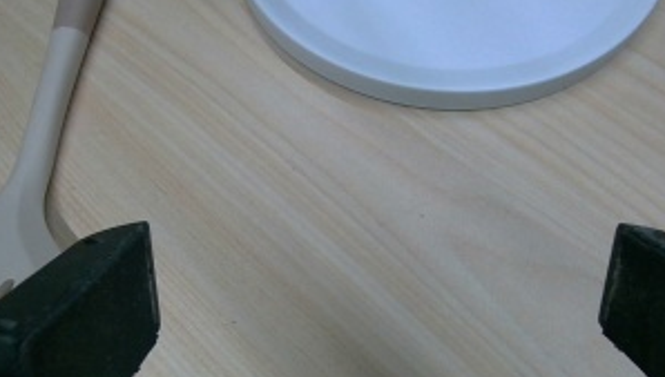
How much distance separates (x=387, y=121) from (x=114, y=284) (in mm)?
148

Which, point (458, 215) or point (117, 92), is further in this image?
point (117, 92)

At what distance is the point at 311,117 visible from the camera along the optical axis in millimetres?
210

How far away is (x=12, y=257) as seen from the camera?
17.5 cm

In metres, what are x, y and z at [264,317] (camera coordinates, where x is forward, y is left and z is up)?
(0.176, 0.025, -0.048)

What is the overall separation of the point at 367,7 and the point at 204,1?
8.0 cm

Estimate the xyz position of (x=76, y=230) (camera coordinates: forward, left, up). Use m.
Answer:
(0.193, 0.102, -0.017)

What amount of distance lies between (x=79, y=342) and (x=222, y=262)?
11.7 cm

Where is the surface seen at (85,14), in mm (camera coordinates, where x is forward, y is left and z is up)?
(225, 113, 79)

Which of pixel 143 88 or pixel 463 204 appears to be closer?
pixel 463 204

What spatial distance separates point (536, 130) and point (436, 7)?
70mm

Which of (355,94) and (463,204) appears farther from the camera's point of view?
(355,94)

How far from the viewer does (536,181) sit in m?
0.194

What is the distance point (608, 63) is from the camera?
216mm

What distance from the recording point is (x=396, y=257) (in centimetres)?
18.4

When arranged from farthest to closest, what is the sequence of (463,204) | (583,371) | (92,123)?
(92,123) → (463,204) → (583,371)

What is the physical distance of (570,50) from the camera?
206mm

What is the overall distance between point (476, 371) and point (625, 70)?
14.9 cm

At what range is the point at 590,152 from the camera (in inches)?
7.82

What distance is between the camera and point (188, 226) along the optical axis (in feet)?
0.629

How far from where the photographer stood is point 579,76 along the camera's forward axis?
20.7 cm

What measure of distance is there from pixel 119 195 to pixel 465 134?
14.5 cm

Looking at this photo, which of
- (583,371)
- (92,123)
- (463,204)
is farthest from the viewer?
(92,123)
